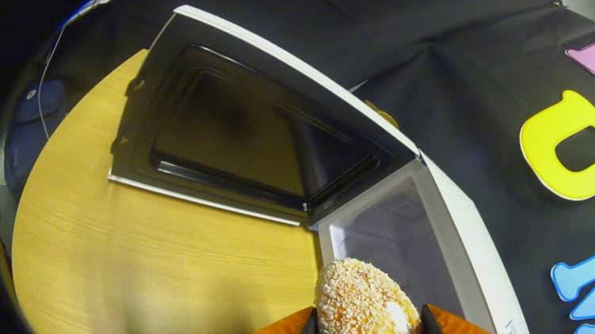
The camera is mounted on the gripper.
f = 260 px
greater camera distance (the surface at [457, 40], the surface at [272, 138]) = the surface at [457, 40]
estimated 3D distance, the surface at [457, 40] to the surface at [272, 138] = 101.3 cm
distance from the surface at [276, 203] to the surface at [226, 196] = 8.0 cm
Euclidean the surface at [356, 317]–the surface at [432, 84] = 96.8 cm
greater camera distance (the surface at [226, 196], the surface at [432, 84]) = the surface at [432, 84]
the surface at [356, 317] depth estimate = 9.8 cm
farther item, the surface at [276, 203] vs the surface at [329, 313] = the surface at [276, 203]
